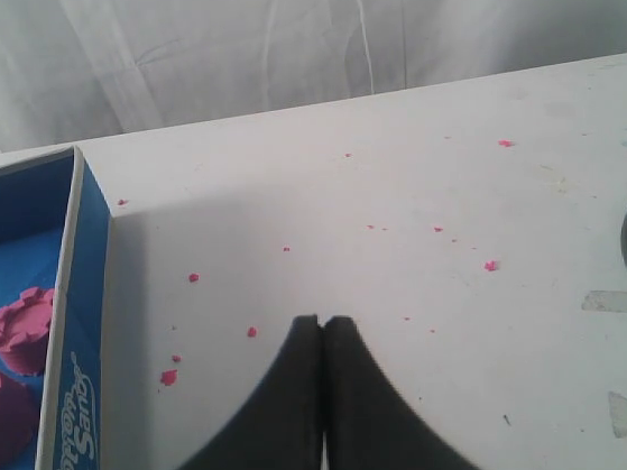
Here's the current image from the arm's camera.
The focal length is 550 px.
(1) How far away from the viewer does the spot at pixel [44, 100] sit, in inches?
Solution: 30.3 inches
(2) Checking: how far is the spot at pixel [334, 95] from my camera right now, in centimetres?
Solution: 77.5 centimetres
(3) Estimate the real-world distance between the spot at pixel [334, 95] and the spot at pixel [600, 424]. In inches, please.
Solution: 21.7 inches
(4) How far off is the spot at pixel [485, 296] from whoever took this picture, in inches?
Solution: 17.0 inches
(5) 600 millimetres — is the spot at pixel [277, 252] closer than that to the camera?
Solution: yes
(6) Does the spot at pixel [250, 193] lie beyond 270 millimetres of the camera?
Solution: yes
